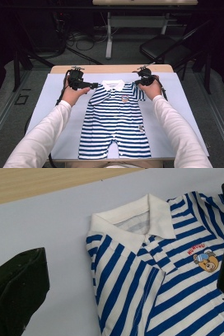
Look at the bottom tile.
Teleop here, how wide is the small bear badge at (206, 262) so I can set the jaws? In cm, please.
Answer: Approximately 3.1 cm
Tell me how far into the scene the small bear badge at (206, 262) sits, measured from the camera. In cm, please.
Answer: Approximately 26.6 cm
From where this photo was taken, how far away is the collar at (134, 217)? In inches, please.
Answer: Approximately 10.7 in
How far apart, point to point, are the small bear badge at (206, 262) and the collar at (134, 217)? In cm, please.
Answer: Approximately 12.6 cm
